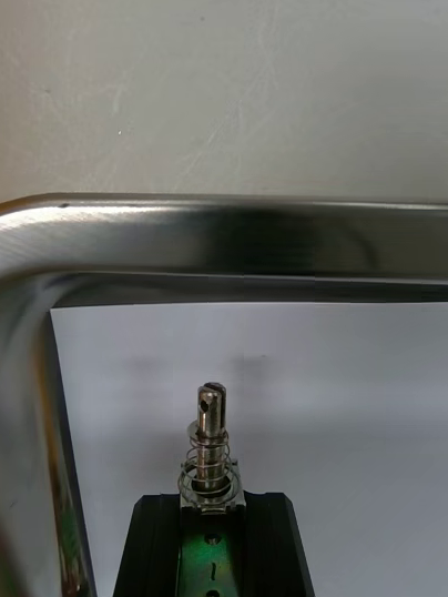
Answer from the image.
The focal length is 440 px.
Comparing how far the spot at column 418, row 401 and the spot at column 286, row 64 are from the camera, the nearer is the spot at column 286, row 64.
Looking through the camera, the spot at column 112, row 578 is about 13 cm away.
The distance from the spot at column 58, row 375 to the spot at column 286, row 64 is 9 cm.
